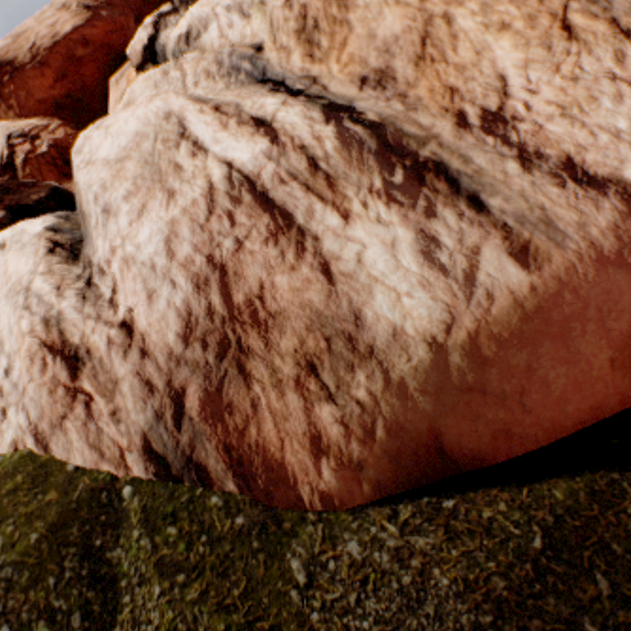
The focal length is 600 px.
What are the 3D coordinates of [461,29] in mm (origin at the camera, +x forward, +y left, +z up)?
(4529, -1011, 2057)

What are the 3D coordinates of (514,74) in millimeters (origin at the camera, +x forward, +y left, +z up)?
(4154, -1250, 1565)

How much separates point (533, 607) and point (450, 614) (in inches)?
14.5

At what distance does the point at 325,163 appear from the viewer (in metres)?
3.90

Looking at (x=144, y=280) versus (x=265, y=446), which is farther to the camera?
(x=144, y=280)

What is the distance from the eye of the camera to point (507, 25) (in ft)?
14.5

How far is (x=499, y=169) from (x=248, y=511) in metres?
2.45

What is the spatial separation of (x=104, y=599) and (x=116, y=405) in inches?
41.9

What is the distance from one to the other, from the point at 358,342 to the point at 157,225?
59.9 inches

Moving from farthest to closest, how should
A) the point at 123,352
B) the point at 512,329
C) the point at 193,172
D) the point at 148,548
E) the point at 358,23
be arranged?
the point at 358,23 → the point at 193,172 → the point at 123,352 → the point at 512,329 → the point at 148,548

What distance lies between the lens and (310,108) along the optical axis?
4.30m

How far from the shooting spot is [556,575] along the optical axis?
3035 mm

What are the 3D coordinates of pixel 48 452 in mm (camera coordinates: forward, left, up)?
(3554, 1667, -852)

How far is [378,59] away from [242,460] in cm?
313

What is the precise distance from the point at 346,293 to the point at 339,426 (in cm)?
75

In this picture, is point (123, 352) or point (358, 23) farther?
point (358, 23)

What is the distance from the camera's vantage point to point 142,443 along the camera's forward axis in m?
3.45

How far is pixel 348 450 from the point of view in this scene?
3.29 meters

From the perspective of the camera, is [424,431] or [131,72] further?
[131,72]

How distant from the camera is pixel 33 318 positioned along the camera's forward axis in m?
3.81

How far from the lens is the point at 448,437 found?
332 centimetres

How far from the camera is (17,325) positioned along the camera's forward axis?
393 centimetres

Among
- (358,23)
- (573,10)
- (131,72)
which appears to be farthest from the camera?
(131,72)
